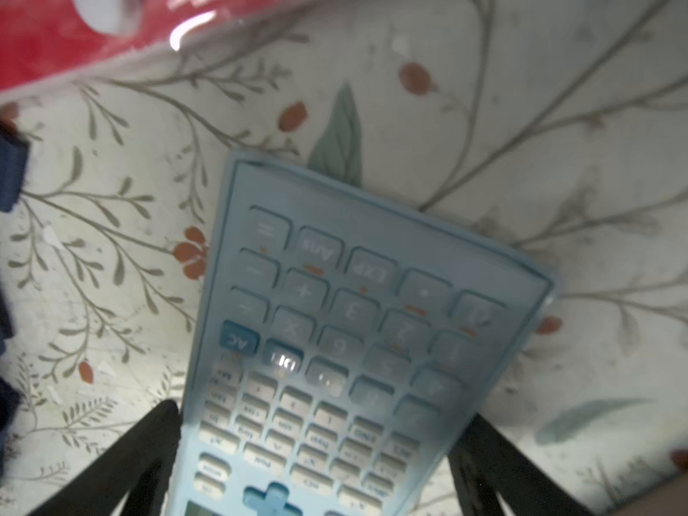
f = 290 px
How far off is point [278, 158] from whoever took this picture?
A) 0.048 meters B) 0.078 meters
B
What's the distance to point [446, 334] from the camera position?
A) 0.193 meters B) 0.078 meters C) 0.049 meters D) 0.123 meters
B
Let me know the depth of point [4, 298].
A) 0.185 meters B) 0.103 meters C) 0.332 meters
B
Would you say point [80, 332] or point [342, 344] is farther from the camera?
A) point [80, 332] B) point [342, 344]
A
What's the distance to point [195, 39] from the camera position?
A) 0.350 meters B) 0.069 meters C) 0.119 meters D) 0.204 meters
B
What's the depth to point [621, 275]?
A) 0.139 meters B) 0.082 meters
B
